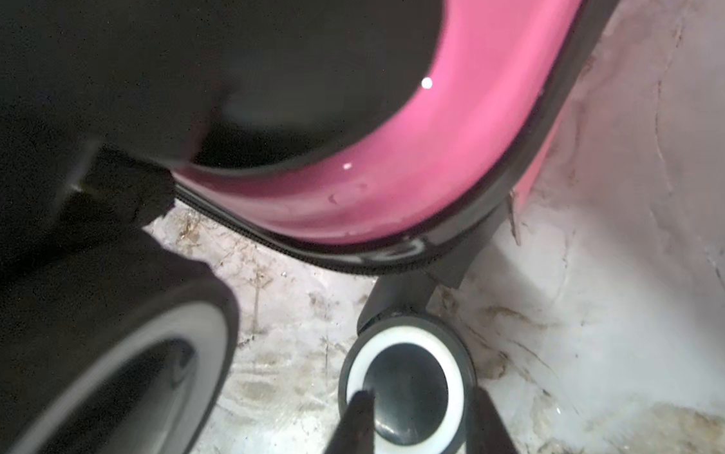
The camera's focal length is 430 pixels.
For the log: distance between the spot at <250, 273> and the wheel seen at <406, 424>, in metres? Roughly 0.147 m
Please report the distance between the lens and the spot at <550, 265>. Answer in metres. Roughly 0.206 m
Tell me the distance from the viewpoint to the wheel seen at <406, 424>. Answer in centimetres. Roughly 18.1 cm
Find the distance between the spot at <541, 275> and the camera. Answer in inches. Roughly 8.2 in
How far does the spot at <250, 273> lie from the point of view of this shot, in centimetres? Roughly 29.0 cm
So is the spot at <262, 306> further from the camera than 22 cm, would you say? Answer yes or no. Yes
